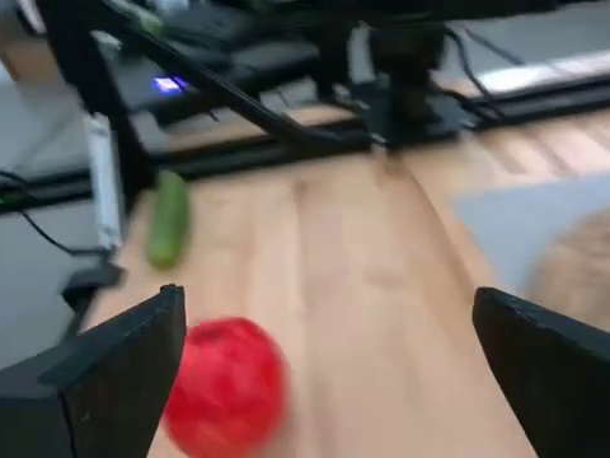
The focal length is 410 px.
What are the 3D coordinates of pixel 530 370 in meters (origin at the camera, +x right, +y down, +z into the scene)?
(0.047, 0.030, 0.086)

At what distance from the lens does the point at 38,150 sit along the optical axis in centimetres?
288.6

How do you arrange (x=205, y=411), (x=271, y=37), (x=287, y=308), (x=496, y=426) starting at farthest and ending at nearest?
(x=271, y=37) > (x=287, y=308) > (x=496, y=426) > (x=205, y=411)

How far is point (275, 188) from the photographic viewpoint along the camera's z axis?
488mm

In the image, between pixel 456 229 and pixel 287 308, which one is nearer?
pixel 287 308

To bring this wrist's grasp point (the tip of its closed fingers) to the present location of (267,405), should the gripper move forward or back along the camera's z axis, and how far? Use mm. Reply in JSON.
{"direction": "forward", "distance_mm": 109}

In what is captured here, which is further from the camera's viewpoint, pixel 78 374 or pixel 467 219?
pixel 467 219

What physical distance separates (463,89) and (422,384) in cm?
48.5

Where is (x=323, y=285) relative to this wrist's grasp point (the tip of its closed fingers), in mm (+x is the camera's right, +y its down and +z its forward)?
(7, 29, 246)

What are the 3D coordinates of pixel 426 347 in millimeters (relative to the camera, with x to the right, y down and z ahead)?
(86, 84, 292)

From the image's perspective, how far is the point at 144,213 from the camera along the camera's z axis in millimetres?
491

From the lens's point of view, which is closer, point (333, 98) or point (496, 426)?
point (496, 426)

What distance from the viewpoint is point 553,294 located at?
29.7 cm

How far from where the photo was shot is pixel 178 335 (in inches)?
3.86

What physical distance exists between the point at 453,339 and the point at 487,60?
3.116 metres

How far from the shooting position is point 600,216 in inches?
13.94

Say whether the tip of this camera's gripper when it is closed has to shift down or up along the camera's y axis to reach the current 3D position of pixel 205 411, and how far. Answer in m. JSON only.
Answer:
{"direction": "down", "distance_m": 0.073}

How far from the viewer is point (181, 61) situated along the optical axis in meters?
0.446

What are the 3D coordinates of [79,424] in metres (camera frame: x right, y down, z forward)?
(-0.034, 0.029, 0.061)

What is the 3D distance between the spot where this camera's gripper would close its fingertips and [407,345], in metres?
0.208

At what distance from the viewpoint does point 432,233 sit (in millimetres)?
385

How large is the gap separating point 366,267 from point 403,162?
181 mm

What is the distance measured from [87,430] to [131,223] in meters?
0.450

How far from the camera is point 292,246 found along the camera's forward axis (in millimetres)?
402

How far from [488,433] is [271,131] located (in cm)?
38.1

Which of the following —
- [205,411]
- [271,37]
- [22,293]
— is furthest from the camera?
[22,293]

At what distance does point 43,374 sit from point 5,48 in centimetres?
550.4
